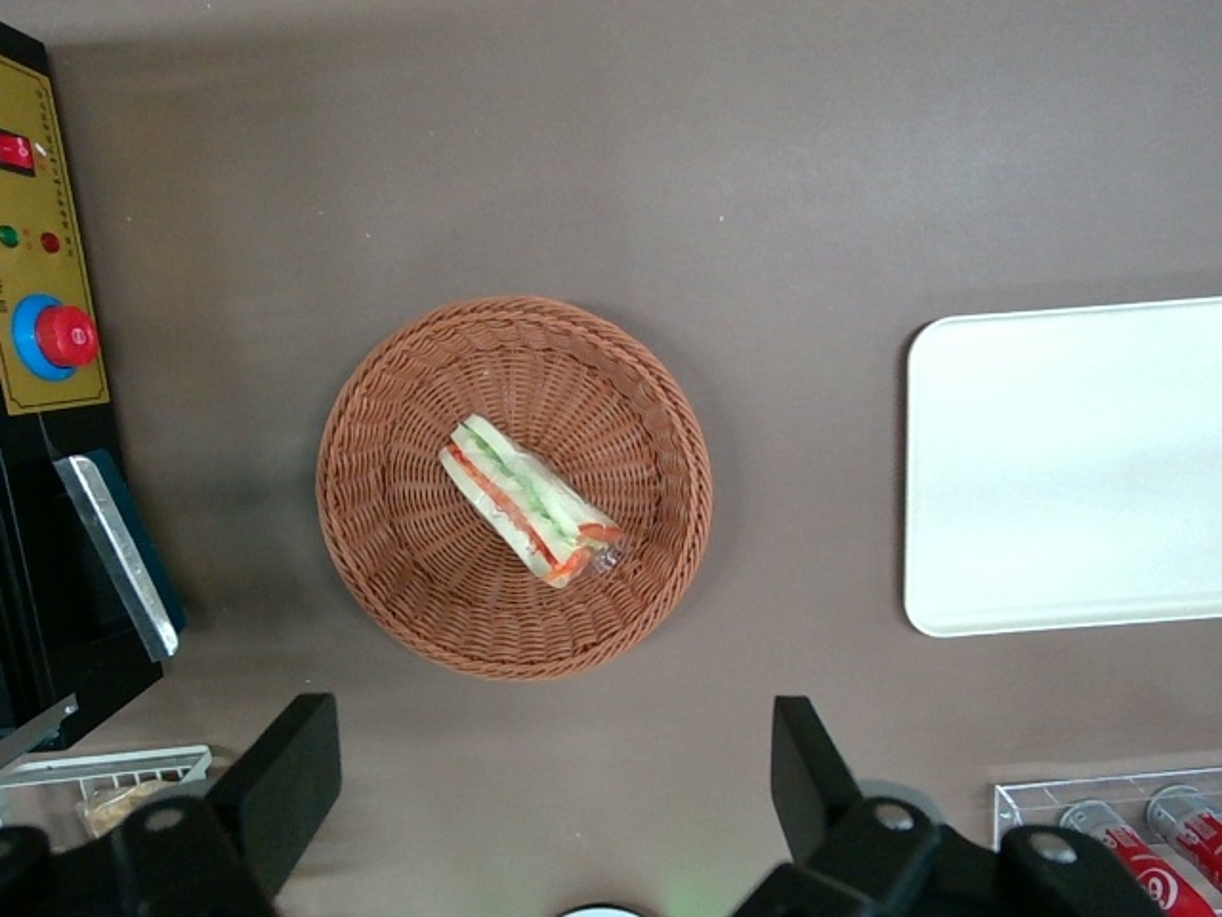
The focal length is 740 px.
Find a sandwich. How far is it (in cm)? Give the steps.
Location: (531, 501)
Opposite edges: (501, 537), (554, 474)
Size in pixels = √((554 − 501)² + (537 − 474)²) = 82 px
True size ≈ 5.6 cm
Distance from the camera = focal length × true size / size in pixels = 740 × 5.6 / 82 = 50.5 cm
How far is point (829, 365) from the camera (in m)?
0.580
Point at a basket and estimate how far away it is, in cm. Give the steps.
Location: (403, 575)
Opposite edges: (427, 315), (601, 662)
Size in pixels = √((601 − 427)² + (662 − 315)²) = 388 px
True size ≈ 29.0 cm
Distance from the camera = focal length × true size / size in pixels = 740 × 29.0 / 388 = 55.3 cm
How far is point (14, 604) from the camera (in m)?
0.466
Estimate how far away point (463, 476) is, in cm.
54.4
